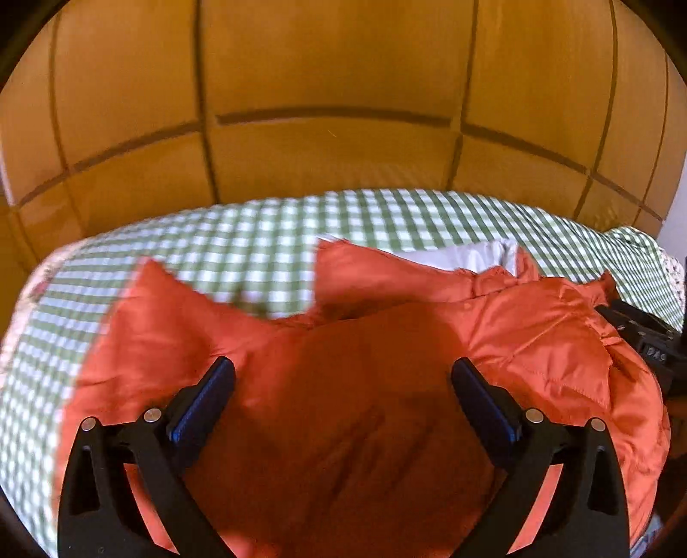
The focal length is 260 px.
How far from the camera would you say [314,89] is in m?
0.280

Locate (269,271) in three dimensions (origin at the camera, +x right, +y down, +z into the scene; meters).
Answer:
(-0.078, -0.019, 0.267)

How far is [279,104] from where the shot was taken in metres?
0.291

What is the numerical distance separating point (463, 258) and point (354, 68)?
0.932ft

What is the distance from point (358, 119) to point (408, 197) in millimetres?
142

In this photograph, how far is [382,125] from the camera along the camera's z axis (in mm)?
327

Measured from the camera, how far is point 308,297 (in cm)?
24.6

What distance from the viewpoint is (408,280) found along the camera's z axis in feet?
0.598

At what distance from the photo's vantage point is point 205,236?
300mm

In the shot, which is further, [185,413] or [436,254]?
[436,254]

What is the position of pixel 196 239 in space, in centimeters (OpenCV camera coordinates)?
(-18.9, -6.5, 29.7)

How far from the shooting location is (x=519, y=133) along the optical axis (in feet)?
1.040

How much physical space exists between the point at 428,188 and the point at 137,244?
0.469 metres

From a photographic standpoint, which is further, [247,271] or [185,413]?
[247,271]

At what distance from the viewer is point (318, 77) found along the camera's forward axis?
0.266 m

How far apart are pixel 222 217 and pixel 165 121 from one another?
0.654ft

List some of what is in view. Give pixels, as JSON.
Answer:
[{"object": "puffy orange-red quilted jacket", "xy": [537, 343]}]

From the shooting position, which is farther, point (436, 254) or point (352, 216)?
point (352, 216)
